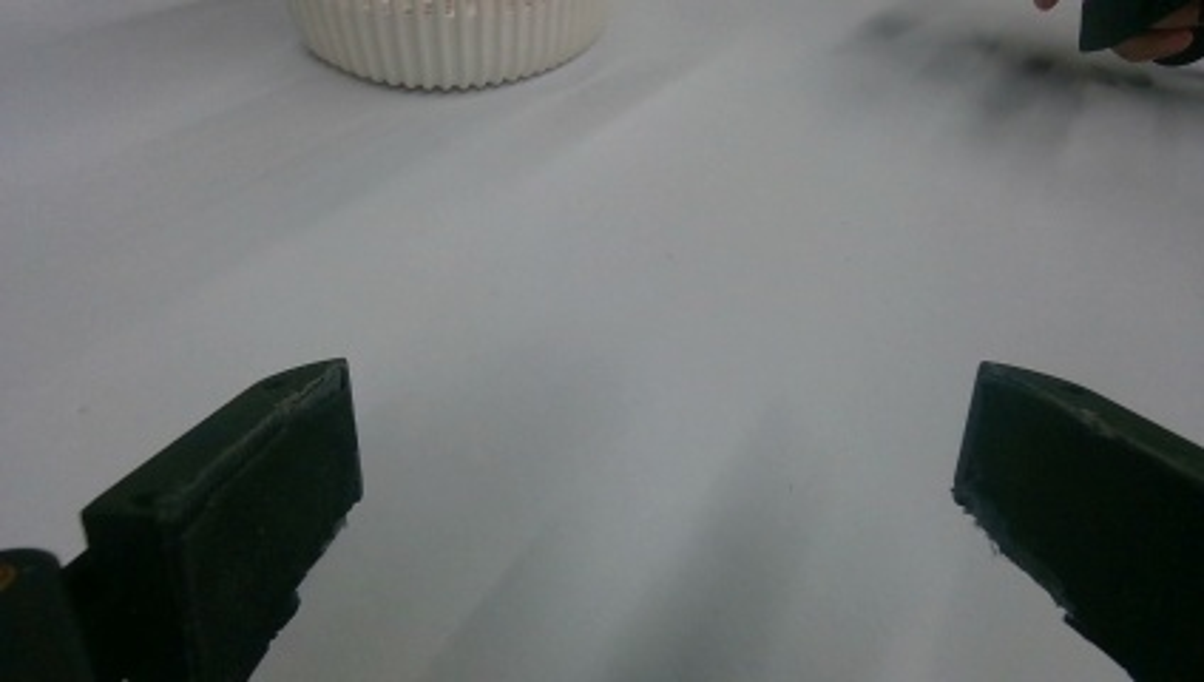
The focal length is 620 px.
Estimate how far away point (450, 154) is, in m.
0.23
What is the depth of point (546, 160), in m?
0.24
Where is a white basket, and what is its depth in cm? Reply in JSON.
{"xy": [416, 44], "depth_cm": 23.6}
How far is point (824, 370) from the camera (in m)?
0.18
